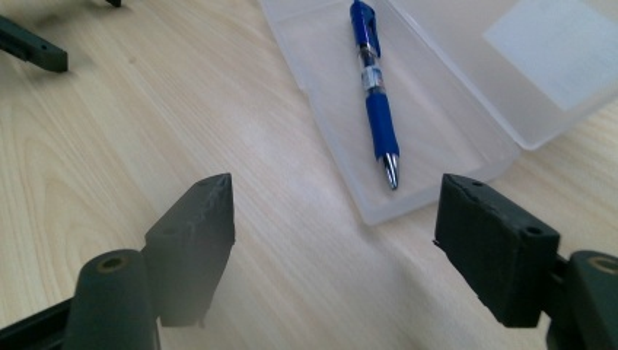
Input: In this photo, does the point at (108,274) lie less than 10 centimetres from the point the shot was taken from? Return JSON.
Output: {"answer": true}
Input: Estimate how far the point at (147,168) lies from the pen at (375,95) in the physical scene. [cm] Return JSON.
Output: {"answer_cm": 13.0}
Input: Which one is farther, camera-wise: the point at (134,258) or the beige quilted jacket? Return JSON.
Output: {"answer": null}
